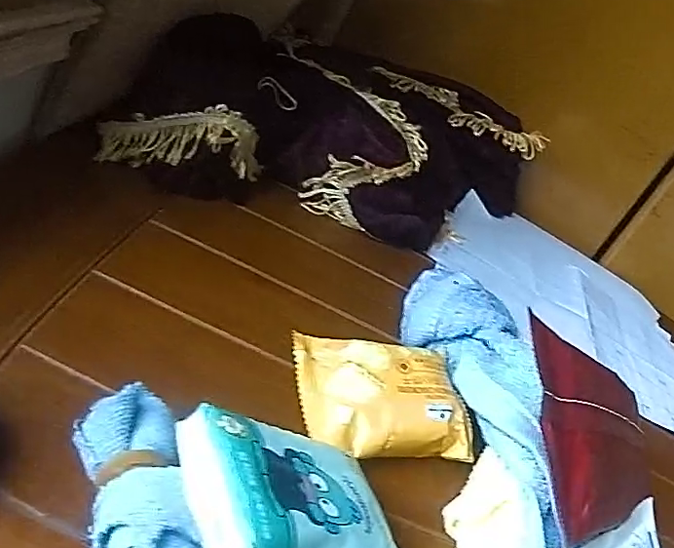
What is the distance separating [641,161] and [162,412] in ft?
1.98

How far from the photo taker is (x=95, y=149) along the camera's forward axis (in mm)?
373

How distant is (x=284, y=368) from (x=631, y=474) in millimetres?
168

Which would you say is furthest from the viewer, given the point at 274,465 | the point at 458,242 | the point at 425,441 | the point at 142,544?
the point at 458,242

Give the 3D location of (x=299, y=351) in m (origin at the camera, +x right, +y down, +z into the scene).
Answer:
(-0.017, 0.033, 0.265)

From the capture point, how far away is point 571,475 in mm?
195

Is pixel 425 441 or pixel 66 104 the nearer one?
pixel 425 441

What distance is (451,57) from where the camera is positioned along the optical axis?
2.015 feet

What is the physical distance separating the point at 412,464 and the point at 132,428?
0.13 m

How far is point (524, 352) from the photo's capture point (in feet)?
0.88

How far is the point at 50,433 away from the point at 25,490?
27mm

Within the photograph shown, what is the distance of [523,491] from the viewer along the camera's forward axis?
213 mm

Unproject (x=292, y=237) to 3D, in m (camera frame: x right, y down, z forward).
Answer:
(-0.029, -0.024, 0.385)

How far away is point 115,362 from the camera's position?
237mm

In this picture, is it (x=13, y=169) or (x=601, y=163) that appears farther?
(x=601, y=163)

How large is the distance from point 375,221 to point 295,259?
8.6 centimetres

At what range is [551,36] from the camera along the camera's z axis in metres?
0.58

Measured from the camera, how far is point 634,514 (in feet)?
0.80

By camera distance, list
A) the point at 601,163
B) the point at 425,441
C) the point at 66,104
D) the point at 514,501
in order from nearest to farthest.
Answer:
1. the point at 514,501
2. the point at 425,441
3. the point at 66,104
4. the point at 601,163

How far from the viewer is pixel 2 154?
12.90 inches

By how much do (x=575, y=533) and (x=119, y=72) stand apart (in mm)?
371

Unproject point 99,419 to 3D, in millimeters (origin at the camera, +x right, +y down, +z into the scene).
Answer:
(-76, 41, 176)

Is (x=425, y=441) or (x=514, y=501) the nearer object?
(x=514, y=501)
